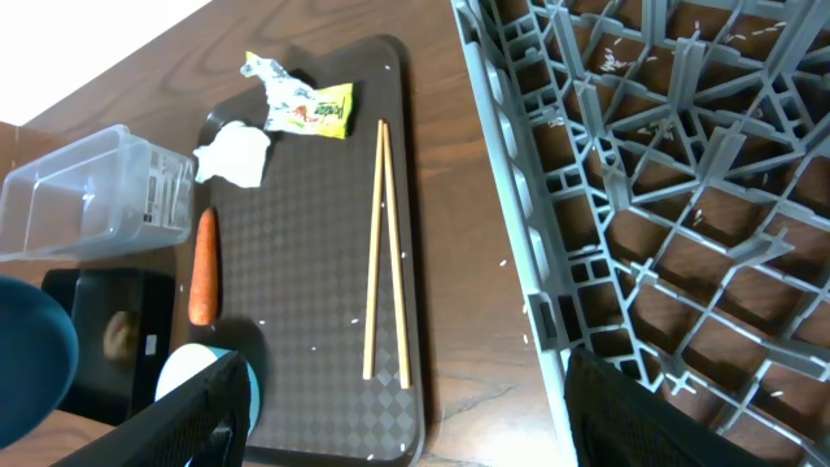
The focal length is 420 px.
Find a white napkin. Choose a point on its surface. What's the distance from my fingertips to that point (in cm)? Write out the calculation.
Where the fingertips would meet: pixel (410, 386), depth: about 9.5 cm
White napkin: pixel (231, 160), depth: about 49.0 cm
Ahead = object depth - fingertip depth = 49.0 - 9.5 = 39.5 cm
Right of the fingertips: about -20.9 cm
Down from the fingertips: about -11.8 cm
Distance = sqrt(ahead^2 + right^2 + down^2) = sqrt(39.5^2 + (-20.9)^2 + (-11.8)^2) = 46.2 cm
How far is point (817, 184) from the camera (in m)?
0.25
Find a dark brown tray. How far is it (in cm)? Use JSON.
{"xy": [341, 419], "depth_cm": 37.9}
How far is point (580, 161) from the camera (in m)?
0.30
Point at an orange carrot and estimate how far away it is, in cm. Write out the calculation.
Position in the image: (202, 309)
Opposite edges: (202, 325), (207, 209)
Size in pixels = sqrt((207 - 202)^2 + (325 - 209)^2) = 116 px
Actual size: about 13.5 cm
Depth = focal length * actual size / size in pixels = 420 * 13.5 / 116 = 48.9 cm
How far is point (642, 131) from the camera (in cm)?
28.9
